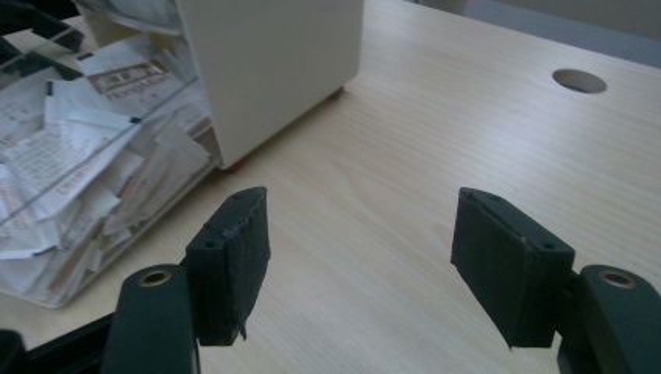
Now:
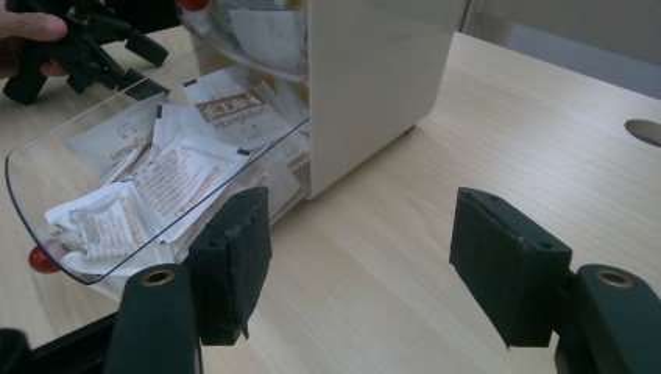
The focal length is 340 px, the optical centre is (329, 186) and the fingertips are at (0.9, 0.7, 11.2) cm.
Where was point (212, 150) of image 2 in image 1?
[103, 121]
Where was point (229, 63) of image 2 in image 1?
[129, 32]
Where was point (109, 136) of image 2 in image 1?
out of view
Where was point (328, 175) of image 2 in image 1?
[240, 141]
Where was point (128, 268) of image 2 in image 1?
[4, 252]
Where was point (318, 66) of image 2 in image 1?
[193, 16]
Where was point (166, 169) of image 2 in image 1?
[45, 143]
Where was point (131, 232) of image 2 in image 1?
[10, 214]
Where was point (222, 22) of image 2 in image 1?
out of view
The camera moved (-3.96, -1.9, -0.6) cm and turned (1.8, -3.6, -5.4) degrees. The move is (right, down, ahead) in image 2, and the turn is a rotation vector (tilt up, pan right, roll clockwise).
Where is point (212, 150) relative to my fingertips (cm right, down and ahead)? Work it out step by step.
Match in image 1: (103, 121)
Lens distortion: small
Without the rotation = (103, 121) rotated by (-1.8, 3.6, 5.4) degrees = (140, 115)
Parallax in x = 140 - 212 = -72 px
Pixels from centre = 140 - 329 = -189 px
Depth = (focal length * move right - pixels from centre * move ahead) / parallax = (340 * (-3.96) - (-189) * (-0.6)) / (-72) = (-1346.4 - 113.4) / (-72) = -1459.8 / (-72) = 20.3 cm
Right of the camera = (x - centre x) * depth / focal length = (212 - 329) * 20.3 / 340 = -7.0 cm
Down from the camera = (y - centre y) * depth / focal length = (150 - 186) * 20.3 / 340 = -2.1 cm
Offset = (right, down, depth) - fingertips = (-7.0, -2.1, 20.3) - (0.9, 0.7, 11.2) = (-7.9, -2.8, 9.1) cm
Between the fingers? no
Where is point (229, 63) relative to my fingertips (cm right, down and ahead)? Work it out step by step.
Match in image 1: (129, 32)
Lens distortion: small
Without the rotation = (129, 32) rotated by (-1.8, 3.6, 5.4) degrees = (173, 33)
Parallax in x = 173 - 229 = -56 px
Pixels from centre = 173 - 329 = -156 px
Depth = (focal length * move right - pixels from centre * move ahead) / parallax = (340 * (-3.96) - (-156) * (-0.6)) / (-56) = (-1346.4 - 93.6) / (-56) = -1440 / (-56) = 25.7 cm
Right of the camera = (x - centre x) * depth / focal length = (229 - 329) * 25.7 / 340 = -7.6 cm
Down from the camera = (y - centre y) * depth / focal length = (63 - 186) * 25.7 / 340 = -9.3 cm
Offset = (right, down, depth) - fingertips = (-7.6, -9.3, 25.7) - (0.9, 0.7, 11.2) = (-8.5, -10.0, 14.5) cm
Between the fingers? no
